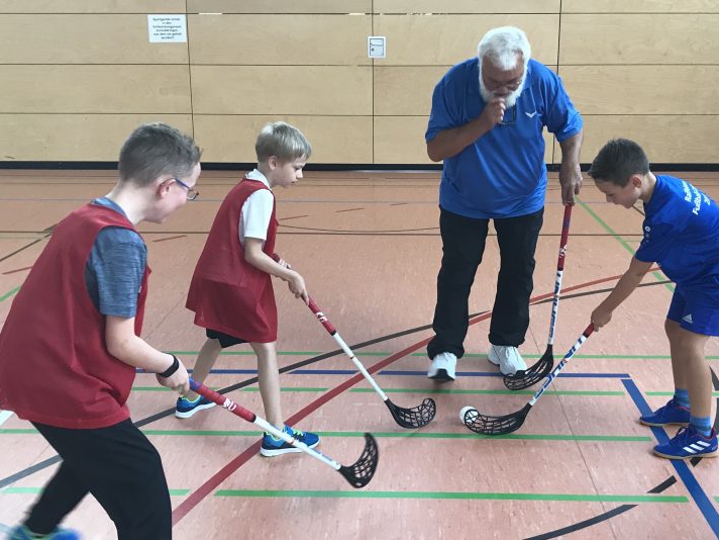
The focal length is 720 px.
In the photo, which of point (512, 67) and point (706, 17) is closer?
point (512, 67)

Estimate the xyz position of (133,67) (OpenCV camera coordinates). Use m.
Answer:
(-2.69, -2.41, 8.60)

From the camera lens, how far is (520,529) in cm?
225

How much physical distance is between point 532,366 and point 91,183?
249 inches

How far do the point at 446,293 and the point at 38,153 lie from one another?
7272mm

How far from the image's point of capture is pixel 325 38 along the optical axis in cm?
845

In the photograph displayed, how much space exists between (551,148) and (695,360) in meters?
6.32

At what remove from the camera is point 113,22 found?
847 centimetres

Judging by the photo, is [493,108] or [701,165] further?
[701,165]

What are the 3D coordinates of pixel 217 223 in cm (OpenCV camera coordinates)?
(-51, -17, 260)

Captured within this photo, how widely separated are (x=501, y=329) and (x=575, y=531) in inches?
49.7

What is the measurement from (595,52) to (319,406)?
676 centimetres

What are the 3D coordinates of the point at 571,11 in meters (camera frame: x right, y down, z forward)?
(2.42, -2.96, 8.23)

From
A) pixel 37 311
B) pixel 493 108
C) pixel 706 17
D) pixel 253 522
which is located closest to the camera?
pixel 37 311

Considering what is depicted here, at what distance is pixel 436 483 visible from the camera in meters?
2.51

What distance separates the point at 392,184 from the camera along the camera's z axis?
319 inches

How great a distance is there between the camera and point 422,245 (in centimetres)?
559

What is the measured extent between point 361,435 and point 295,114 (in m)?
6.42

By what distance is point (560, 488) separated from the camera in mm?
2464

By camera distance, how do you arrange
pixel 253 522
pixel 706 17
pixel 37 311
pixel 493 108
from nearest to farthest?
pixel 37 311, pixel 253 522, pixel 493 108, pixel 706 17

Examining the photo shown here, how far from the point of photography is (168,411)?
9.98ft

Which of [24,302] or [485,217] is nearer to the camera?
[24,302]

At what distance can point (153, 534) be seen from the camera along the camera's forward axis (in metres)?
1.78
